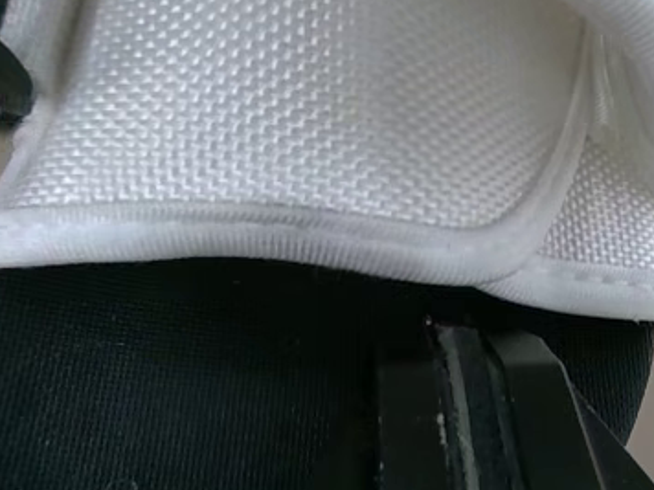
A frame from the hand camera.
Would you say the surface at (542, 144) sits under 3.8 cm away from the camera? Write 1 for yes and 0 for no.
0
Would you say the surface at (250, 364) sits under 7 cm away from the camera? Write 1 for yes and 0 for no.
0
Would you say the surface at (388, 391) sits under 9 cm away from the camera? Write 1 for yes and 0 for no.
1
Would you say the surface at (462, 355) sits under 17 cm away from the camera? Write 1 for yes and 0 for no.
1
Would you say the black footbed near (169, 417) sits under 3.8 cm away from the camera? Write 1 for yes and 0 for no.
0
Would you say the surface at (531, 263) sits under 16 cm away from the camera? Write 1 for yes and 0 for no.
1
